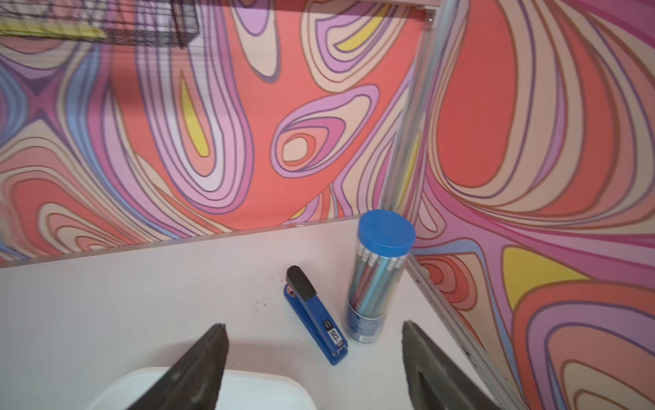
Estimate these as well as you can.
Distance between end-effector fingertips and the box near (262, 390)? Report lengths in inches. roughly 9.1 inches
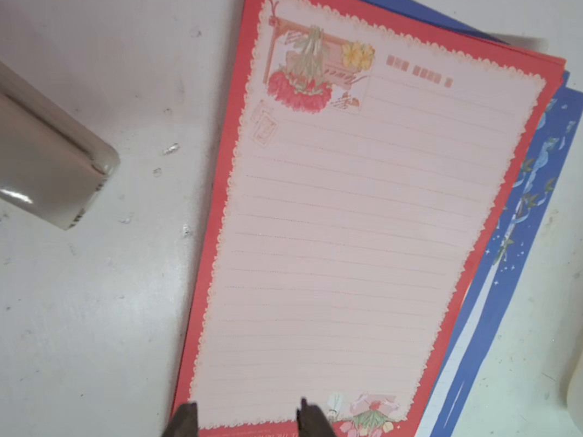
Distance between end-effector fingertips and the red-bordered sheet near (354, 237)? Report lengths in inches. roughly 5.1 inches
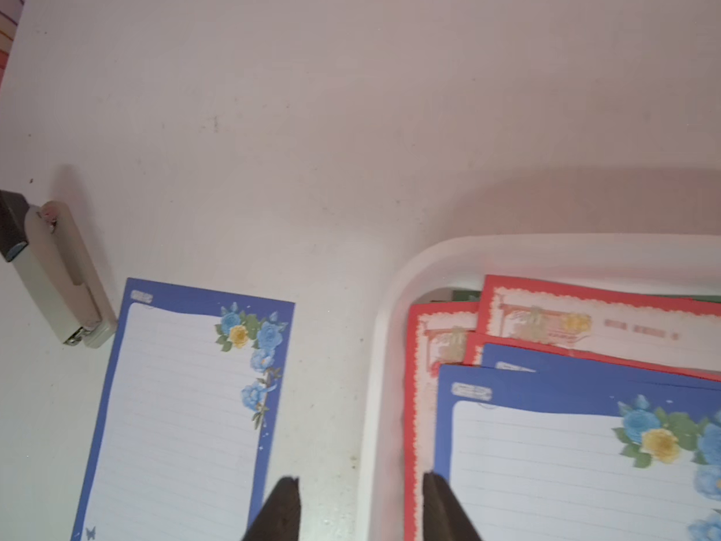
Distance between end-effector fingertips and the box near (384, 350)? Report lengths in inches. roughly 5.8 inches
